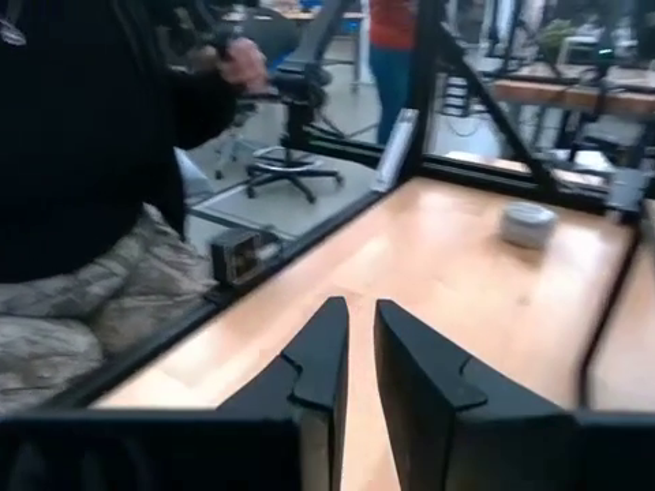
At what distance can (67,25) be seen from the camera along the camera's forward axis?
57.0 centimetres

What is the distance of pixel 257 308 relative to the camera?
1.347 feet

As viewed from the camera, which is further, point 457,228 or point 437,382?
point 457,228

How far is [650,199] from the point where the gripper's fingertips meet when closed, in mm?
265

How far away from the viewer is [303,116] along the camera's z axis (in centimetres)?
84.6

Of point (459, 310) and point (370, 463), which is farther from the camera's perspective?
point (459, 310)

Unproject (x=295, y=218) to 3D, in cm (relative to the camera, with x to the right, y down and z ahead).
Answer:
(-17.2, -14.3, 237.5)

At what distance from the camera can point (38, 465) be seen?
1.32 inches

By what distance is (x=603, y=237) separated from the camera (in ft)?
1.819

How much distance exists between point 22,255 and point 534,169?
2.510ft

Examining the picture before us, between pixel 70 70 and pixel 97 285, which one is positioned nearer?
pixel 70 70

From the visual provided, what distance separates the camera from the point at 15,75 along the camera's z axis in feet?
1.771

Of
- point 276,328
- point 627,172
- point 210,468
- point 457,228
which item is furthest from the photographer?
point 627,172

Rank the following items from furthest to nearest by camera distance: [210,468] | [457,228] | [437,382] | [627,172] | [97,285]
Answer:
[97,285]
[627,172]
[457,228]
[437,382]
[210,468]

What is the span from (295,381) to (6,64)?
2.145ft

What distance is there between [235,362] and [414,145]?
50.1cm

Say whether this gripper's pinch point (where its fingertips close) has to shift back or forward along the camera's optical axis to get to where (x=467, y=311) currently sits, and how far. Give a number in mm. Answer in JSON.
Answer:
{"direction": "forward", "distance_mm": 303}

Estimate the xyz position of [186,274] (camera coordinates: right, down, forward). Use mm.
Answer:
(-259, 54, 809)

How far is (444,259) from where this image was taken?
1.631ft

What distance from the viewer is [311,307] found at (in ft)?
1.359

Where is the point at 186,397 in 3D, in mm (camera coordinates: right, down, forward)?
(-101, 109, 314)

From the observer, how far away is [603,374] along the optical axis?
0.343 metres

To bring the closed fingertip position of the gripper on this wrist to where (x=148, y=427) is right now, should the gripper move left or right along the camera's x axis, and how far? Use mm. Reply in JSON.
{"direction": "left", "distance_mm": 23}

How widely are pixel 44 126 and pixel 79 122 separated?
0.145 feet

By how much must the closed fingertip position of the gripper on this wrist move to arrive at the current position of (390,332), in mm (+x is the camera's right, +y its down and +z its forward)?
(3, -1, -22)

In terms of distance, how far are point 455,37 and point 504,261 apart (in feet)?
1.170

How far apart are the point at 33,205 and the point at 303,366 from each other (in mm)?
679
